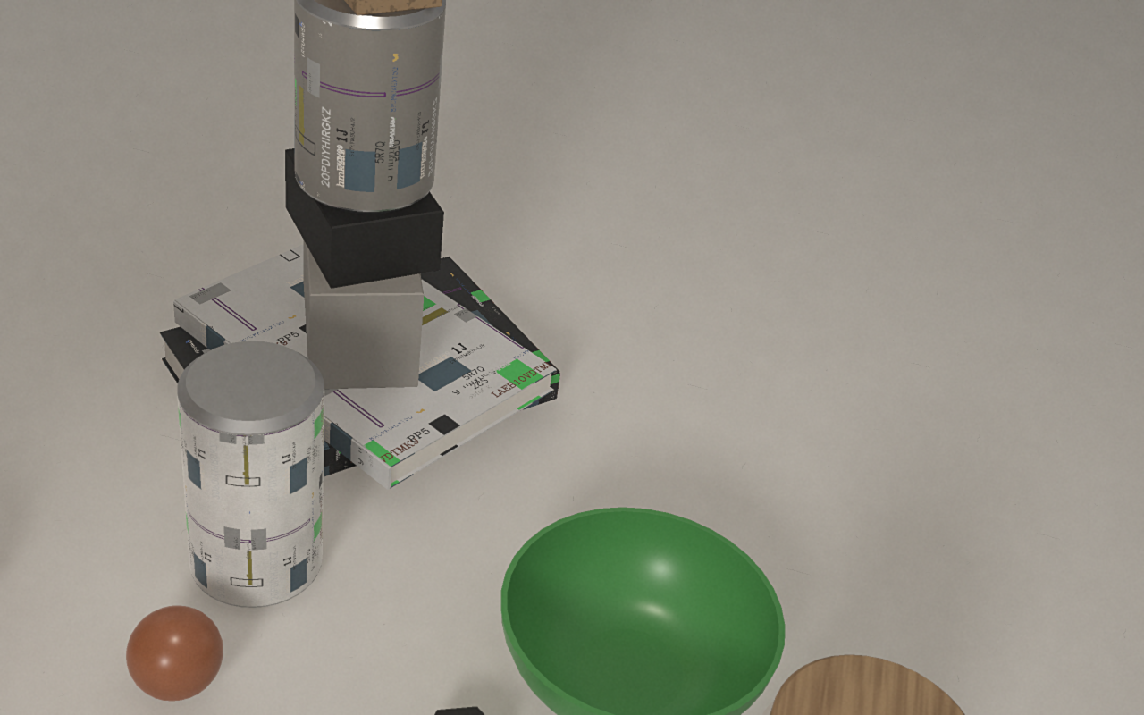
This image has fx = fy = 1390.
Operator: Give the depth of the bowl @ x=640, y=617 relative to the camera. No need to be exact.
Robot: 710 millimeters.
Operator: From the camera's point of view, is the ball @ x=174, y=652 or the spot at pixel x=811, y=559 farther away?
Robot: The spot at pixel x=811, y=559.
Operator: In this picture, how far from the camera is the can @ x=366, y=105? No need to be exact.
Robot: 681 millimeters.
